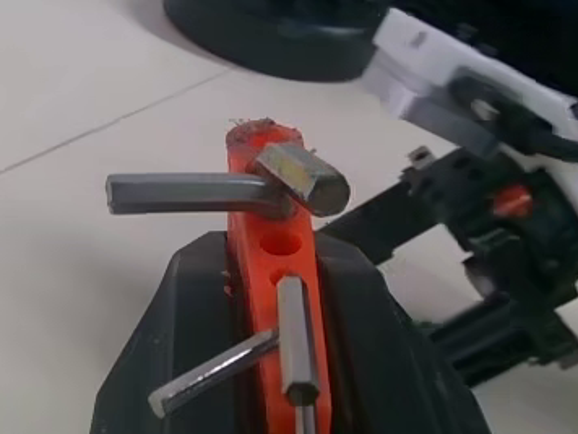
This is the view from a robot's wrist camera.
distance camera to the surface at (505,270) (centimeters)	20
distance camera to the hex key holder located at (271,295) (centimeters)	7
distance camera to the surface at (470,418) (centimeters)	7
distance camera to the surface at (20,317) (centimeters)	22
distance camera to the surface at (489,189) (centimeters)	20
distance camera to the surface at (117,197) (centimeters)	7
